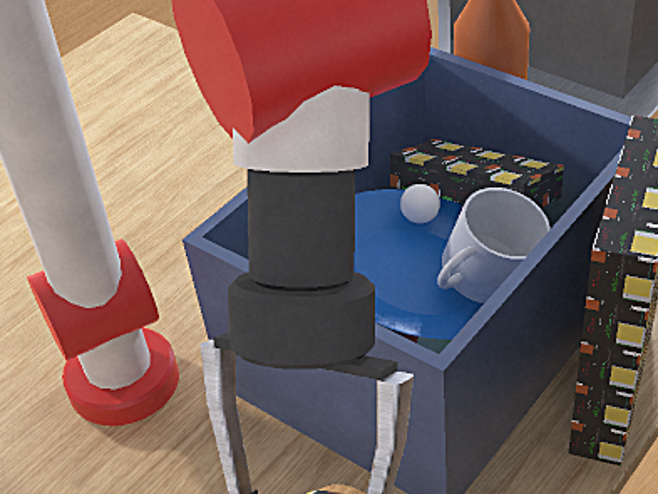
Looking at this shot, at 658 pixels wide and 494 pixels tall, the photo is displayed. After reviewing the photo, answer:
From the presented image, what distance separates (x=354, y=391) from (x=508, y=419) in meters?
0.18

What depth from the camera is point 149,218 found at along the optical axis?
4.583ft

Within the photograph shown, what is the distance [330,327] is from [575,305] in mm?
613

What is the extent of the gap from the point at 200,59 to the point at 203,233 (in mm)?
488

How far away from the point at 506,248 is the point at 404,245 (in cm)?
10.9

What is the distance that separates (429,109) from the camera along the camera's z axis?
4.192 feet

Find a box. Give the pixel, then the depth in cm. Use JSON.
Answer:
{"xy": [625, 287], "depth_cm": 88.2}

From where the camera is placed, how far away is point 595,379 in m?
0.97

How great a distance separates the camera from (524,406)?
109.1 cm

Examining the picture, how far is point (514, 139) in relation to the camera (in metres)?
1.22

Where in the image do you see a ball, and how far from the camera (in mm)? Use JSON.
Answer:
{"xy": [419, 203], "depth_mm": 1132}

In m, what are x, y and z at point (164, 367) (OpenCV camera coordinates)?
(-0.177, 0.131, 1.157)

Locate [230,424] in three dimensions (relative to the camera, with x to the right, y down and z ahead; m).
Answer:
(-0.057, 0.103, 0.617)

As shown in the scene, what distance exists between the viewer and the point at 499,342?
3.141 feet

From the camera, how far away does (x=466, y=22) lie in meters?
1.21

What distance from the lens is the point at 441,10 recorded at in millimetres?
2331
